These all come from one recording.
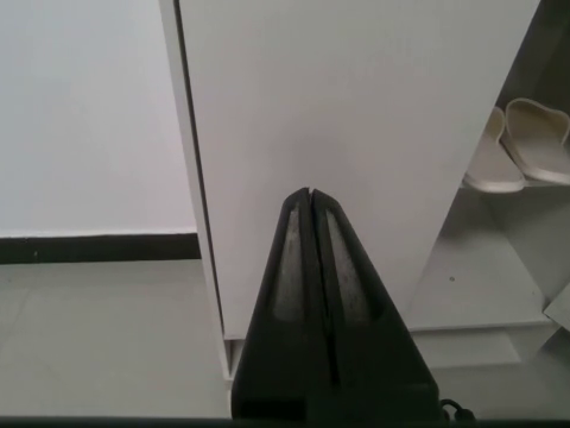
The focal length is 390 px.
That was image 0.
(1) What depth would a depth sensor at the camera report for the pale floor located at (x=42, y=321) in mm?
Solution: Approximately 655 mm.
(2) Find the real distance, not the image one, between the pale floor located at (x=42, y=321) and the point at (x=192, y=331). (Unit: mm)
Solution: Approximately 261 mm.
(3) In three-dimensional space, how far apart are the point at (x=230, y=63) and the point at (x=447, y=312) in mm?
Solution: ~467 mm
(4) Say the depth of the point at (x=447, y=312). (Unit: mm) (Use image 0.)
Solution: Estimated at 557 mm.
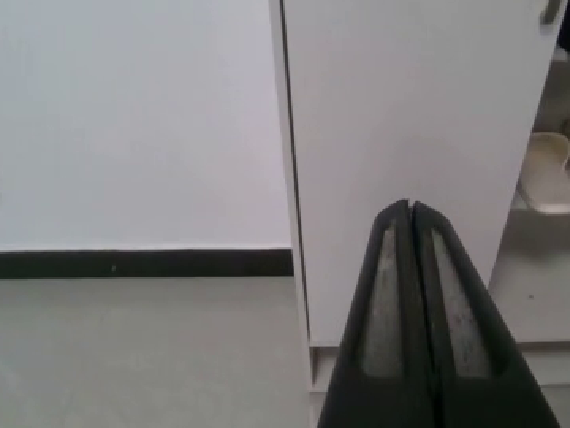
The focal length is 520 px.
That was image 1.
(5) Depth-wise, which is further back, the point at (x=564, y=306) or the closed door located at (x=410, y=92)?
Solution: The point at (x=564, y=306) is the more distant one.
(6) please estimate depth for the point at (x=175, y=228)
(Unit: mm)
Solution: 954 mm from the camera.
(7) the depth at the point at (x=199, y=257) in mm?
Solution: Estimated at 981 mm.
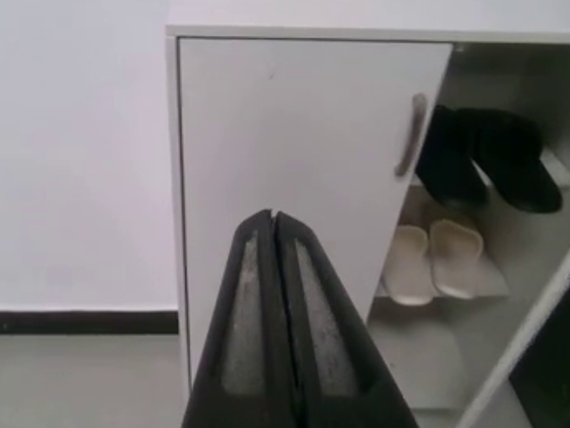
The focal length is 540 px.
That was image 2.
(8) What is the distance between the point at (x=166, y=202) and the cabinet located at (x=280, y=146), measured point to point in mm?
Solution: roughly 404 mm
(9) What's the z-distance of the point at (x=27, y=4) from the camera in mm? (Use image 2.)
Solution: About 672 mm from the camera.
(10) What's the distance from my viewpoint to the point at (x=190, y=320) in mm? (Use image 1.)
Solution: About 943 mm from the camera.
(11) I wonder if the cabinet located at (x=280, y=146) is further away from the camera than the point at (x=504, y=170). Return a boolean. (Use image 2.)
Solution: False
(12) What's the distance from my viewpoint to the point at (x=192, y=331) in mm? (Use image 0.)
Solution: The camera is 652 mm from the point at (x=192, y=331).
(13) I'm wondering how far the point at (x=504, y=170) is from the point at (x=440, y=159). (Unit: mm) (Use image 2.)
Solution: 78 mm
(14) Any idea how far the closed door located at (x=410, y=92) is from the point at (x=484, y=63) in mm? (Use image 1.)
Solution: 68 mm
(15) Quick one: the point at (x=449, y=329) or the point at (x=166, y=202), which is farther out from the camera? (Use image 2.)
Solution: That would be the point at (x=449, y=329).
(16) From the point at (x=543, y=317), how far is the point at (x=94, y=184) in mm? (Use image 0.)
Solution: Around 713 mm.
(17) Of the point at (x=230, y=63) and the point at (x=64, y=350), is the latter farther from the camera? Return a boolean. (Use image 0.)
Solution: True
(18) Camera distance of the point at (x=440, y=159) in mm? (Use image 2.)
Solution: Estimated at 687 mm.
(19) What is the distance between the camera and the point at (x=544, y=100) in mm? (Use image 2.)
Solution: 774 mm, roughly.
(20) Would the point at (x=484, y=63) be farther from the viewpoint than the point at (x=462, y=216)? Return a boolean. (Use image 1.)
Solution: False
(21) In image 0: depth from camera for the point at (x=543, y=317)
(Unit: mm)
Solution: Its depth is about 551 mm.
